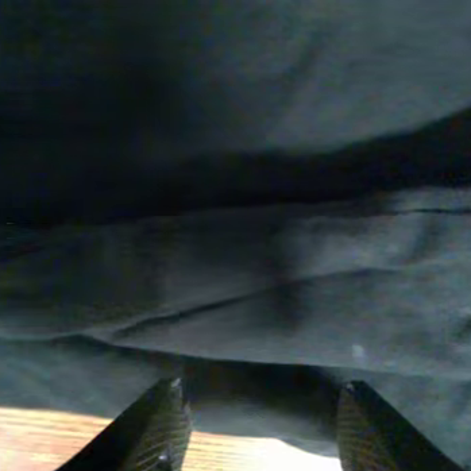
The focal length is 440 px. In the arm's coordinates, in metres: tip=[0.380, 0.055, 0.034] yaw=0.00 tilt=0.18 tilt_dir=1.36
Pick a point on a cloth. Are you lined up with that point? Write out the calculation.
Cloth: at (275, 197)
Where the gripper would land: (257, 319)
Offset right in the picture ≈ 0.006 m
Offset up in the picture ≈ 0.037 m
Picture right, in the arm's axes = (cos(yaw), sin(yaw)) = (cos(0.00), sin(0.00)) = (1.000, 0.000)
Picture up, in the arm's axes = (-sin(yaw), cos(yaw)) = (0.000, 1.000)
Move = offset right × picture right + offset up × picture up = 0.006 × (1.000, 0.000) + 0.037 × (0.000, 1.000) = (0.006, 0.037) m
Target = tip + move = (0.380, 0.055) + (0.006, 0.037) = (0.386, 0.092) m
Length of the move = √(0.006² + 0.037²) = 0.037 m
Lined up (within 0.02 m)? 0.037 ≥ 0.02, so no
